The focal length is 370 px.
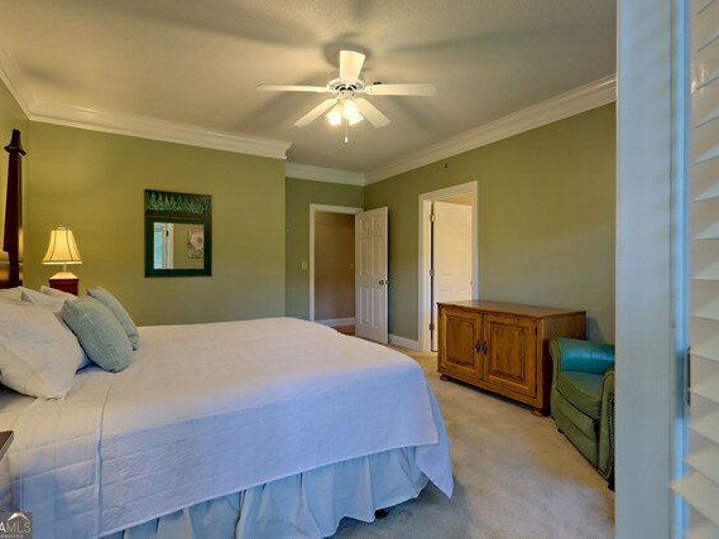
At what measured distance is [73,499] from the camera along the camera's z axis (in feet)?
3.66

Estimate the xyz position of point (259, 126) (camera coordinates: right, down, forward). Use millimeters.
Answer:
(-1047, -1499, 3866)

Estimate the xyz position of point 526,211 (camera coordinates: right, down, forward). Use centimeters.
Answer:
(162, -56, 360)

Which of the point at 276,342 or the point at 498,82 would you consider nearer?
the point at 276,342

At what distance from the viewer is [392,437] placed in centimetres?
169

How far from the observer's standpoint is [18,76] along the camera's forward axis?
2781mm

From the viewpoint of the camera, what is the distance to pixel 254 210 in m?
4.38

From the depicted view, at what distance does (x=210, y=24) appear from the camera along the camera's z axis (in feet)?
7.25

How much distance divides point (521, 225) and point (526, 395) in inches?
63.6

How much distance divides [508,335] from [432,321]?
1.77m

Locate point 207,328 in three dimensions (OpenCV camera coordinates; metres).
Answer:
(-1.13, 0.44, 2.74)

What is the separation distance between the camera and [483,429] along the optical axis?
2689 mm

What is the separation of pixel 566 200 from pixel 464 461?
2.37 m

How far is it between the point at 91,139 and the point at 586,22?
4.15 meters

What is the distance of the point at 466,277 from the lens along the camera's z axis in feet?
16.8

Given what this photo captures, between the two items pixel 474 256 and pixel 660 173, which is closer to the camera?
pixel 660 173

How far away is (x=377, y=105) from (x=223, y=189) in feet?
6.54

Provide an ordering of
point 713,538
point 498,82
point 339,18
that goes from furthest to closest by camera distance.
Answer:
point 498,82 > point 339,18 > point 713,538

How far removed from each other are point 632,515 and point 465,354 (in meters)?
3.09

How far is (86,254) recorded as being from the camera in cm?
355

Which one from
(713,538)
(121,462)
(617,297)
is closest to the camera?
(713,538)

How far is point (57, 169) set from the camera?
11.2 feet
